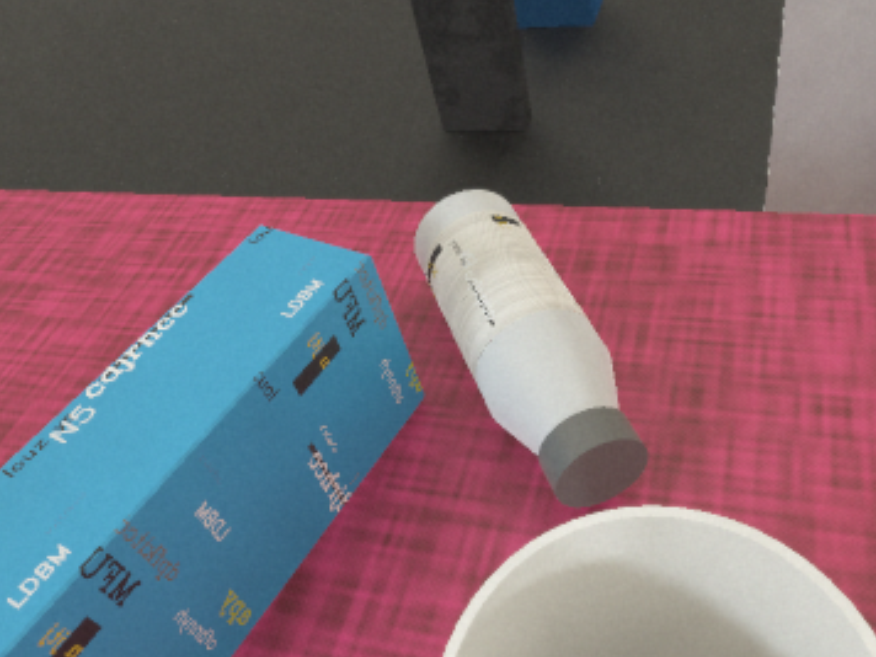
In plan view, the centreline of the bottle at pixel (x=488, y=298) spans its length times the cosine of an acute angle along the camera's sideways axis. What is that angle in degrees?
73°.

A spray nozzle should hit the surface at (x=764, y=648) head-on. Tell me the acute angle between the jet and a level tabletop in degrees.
1°.

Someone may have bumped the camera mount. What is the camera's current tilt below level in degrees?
44°.

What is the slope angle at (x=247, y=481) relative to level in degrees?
90°.

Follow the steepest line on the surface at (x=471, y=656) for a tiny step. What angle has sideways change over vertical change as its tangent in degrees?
1°.

